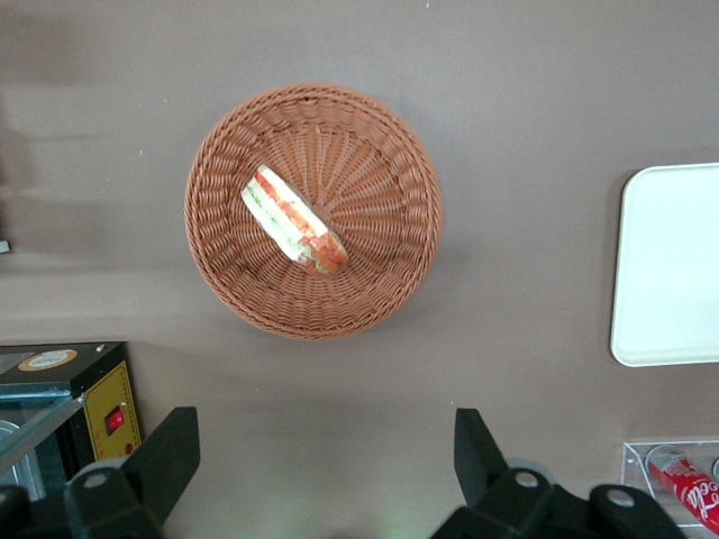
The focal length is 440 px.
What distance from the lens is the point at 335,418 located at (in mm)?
622

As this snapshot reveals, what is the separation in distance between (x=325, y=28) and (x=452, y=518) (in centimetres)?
53.4

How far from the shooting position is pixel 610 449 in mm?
632

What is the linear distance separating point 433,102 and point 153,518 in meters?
0.513

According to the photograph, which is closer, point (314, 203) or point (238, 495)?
point (314, 203)

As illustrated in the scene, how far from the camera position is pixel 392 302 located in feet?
1.721

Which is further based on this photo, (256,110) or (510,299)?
(510,299)

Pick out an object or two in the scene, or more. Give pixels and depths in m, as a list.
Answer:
- sandwich (294, 222): 0.446 m
- basket (382, 168): 0.526 m

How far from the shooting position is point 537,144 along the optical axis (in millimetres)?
529

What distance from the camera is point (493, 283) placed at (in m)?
0.572

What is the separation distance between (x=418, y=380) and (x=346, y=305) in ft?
0.507

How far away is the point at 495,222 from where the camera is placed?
553 millimetres

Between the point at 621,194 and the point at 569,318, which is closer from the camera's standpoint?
the point at 621,194

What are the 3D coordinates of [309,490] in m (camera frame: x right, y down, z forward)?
(-0.080, 0.323, 0.653)

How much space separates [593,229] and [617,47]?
0.212 metres

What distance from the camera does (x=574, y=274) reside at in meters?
0.568

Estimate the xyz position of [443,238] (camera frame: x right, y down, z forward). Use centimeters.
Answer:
(10.3, -4.7, 55.8)

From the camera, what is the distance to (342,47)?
1.652 ft
